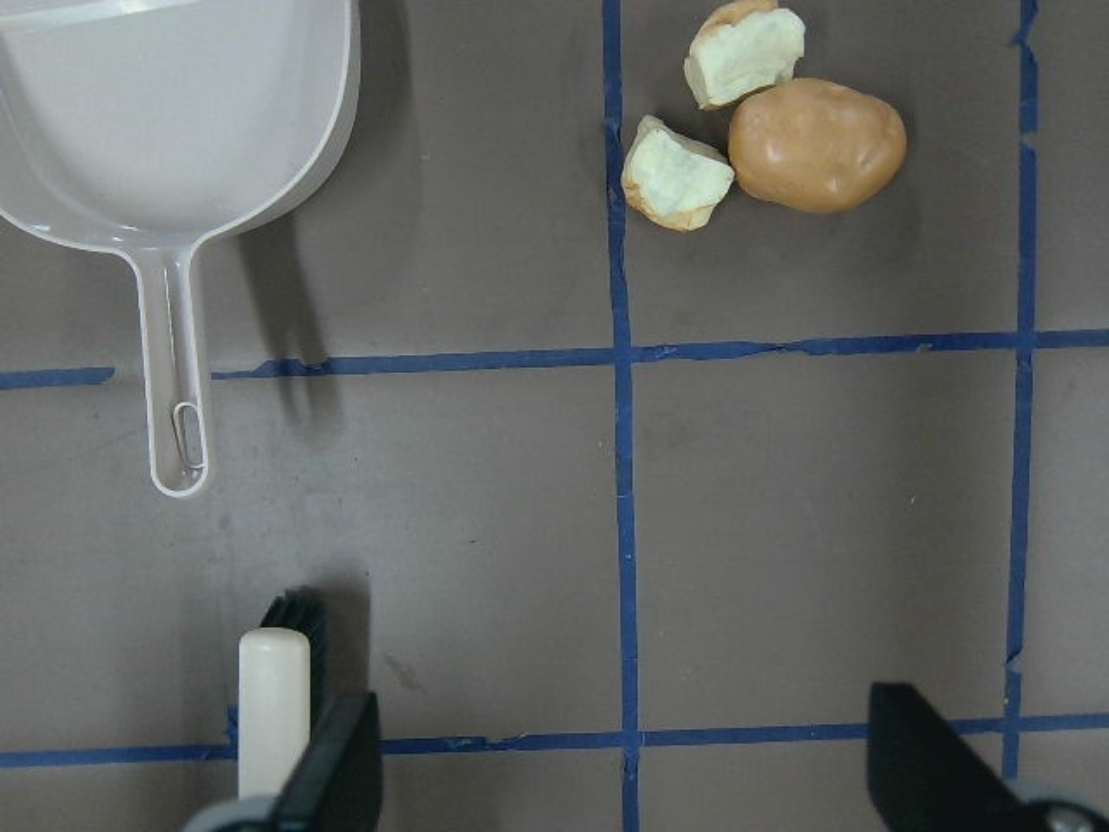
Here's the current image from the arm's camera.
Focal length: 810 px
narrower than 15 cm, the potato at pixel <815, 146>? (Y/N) Y
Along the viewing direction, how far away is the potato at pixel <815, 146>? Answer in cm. That's 42.4 cm.
